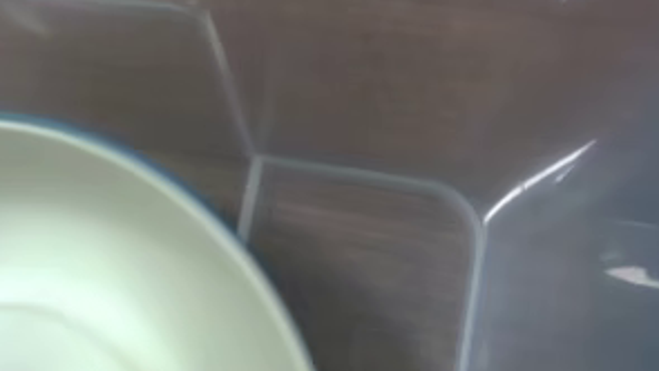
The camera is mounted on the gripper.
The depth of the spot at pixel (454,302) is 24 centimetres.
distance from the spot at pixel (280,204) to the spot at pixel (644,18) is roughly 13 centimetres
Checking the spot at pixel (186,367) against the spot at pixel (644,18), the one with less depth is the spot at pixel (644,18).
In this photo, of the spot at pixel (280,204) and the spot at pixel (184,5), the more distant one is the spot at pixel (280,204).
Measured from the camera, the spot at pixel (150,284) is 20 centimetres away.
